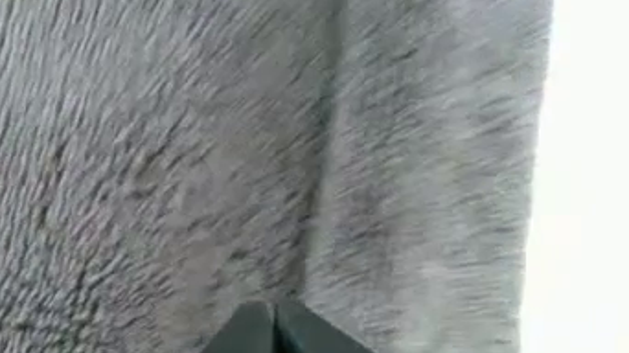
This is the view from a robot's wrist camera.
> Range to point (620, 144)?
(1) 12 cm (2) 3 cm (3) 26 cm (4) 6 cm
3
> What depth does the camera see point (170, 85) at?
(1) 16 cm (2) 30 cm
1
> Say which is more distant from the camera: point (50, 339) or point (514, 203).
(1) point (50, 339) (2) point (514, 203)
2
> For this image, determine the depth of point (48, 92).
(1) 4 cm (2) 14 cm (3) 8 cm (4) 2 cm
2
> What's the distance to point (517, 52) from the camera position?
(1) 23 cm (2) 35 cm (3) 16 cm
1
